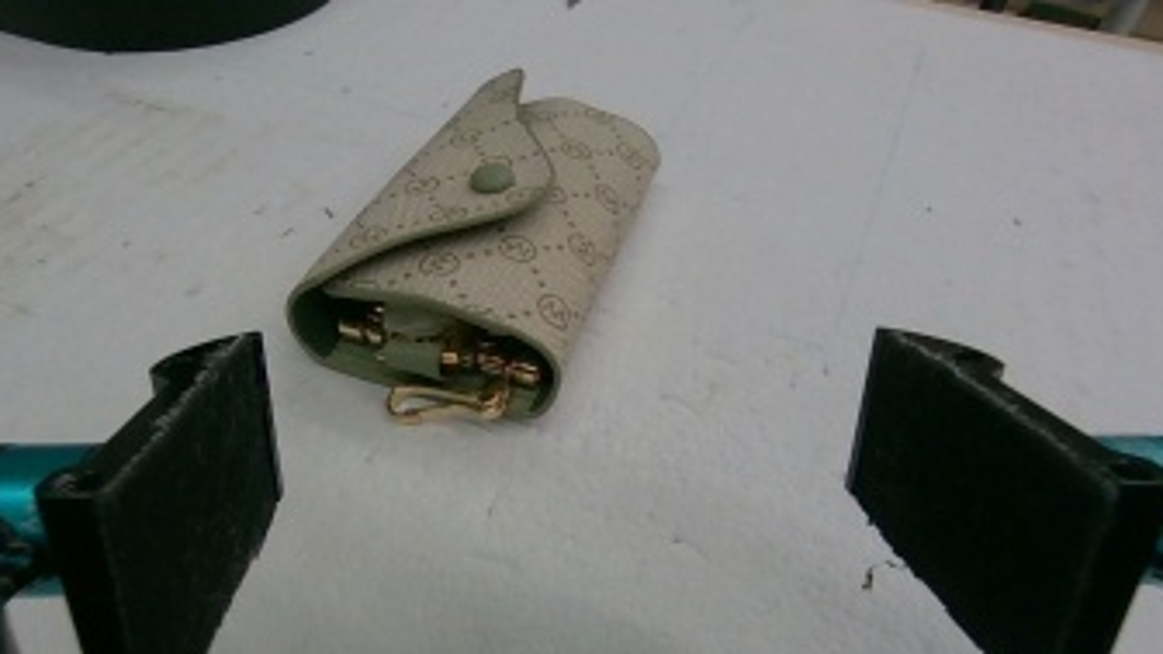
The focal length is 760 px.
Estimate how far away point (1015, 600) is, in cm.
7.8
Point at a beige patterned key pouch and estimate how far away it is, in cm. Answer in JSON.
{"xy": [441, 302], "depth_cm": 15.5}
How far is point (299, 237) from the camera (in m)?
0.212
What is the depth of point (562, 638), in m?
0.133
